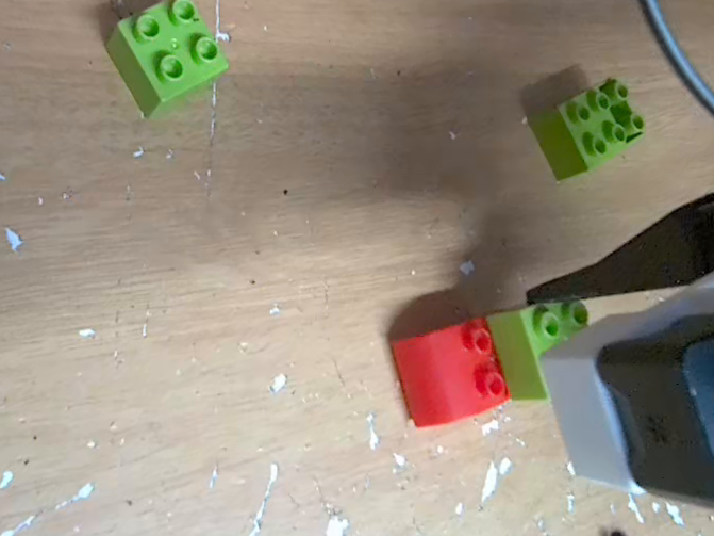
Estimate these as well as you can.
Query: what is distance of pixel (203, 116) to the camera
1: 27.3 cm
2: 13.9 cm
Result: 1
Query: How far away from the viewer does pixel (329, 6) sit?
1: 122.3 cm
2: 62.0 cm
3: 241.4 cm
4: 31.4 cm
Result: 4
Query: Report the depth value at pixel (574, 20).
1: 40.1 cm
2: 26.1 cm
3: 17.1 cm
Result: 1
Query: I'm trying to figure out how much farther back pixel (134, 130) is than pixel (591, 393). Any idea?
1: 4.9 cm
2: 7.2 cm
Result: 2
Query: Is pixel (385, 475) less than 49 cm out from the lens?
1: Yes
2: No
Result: 1
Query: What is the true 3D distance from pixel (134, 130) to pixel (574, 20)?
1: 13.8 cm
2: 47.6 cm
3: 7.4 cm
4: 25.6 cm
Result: 4
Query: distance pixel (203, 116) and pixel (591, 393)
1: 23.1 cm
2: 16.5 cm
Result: 2
